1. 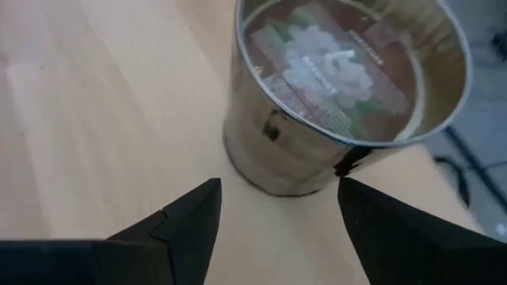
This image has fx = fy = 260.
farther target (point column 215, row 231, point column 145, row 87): Point column 145, row 87.
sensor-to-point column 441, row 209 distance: 15.1 centimetres.
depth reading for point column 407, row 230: 6.5 centimetres.
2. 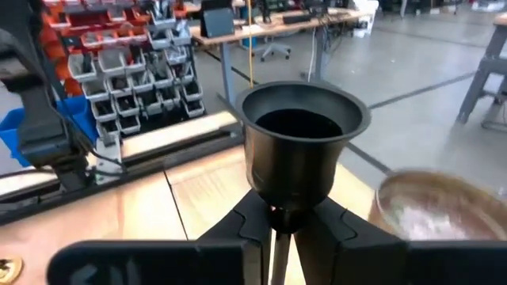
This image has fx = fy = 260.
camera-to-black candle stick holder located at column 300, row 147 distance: 6.3 centimetres.
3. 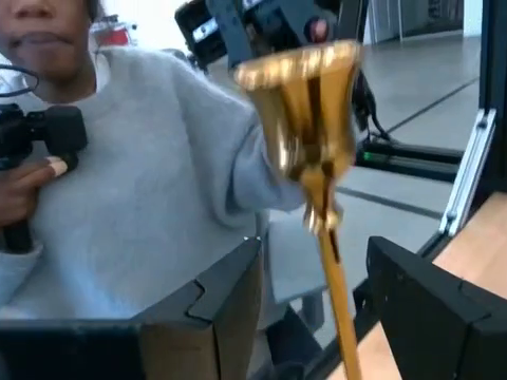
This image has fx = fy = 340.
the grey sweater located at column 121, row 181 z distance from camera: 39.9 centimetres.
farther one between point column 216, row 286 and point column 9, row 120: Point column 9, row 120.
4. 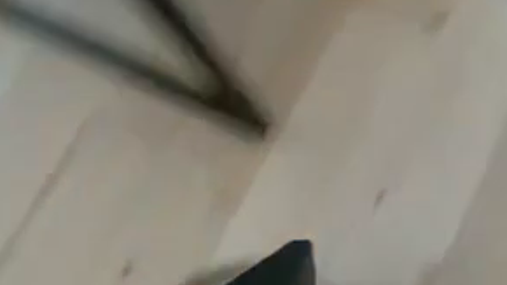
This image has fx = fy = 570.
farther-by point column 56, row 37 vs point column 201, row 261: 6.2 centimetres.
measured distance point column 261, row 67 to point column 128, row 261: 10.8 centimetres.
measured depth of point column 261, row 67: 28.2 centimetres.
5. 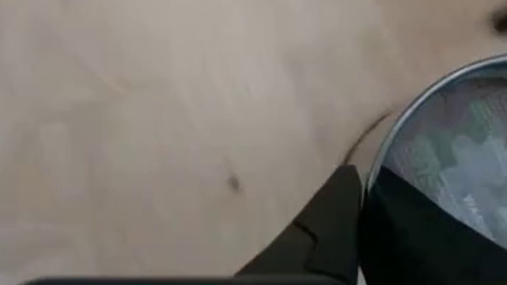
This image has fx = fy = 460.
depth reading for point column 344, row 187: 8.9 centimetres.
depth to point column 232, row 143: 18.0 centimetres.
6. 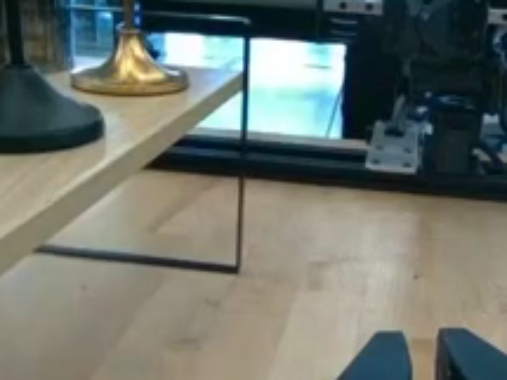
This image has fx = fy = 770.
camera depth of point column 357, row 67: 108.6 centimetres.
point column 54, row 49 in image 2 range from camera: 208.4 centimetres.
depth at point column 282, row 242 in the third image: 54.3 centimetres.
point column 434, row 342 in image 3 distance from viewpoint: 6.5 centimetres.
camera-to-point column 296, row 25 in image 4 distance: 28.5 centimetres.
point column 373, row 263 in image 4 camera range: 23.6 centimetres.
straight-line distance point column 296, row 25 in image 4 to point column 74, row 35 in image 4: 11.6 centimetres.
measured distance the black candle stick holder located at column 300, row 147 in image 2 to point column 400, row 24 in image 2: 646.9 centimetres.
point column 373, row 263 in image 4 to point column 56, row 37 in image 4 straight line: 20.1 centimetres.
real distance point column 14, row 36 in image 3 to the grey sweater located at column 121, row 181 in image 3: 17.8 centimetres.
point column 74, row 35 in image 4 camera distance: 31.9 centimetres.
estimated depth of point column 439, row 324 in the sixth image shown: 48.9 centimetres.
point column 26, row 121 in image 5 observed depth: 17.6 centimetres.
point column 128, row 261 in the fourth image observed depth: 26.8 centimetres.
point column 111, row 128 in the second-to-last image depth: 17.8 centimetres.
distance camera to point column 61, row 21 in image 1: 16.7 centimetres.
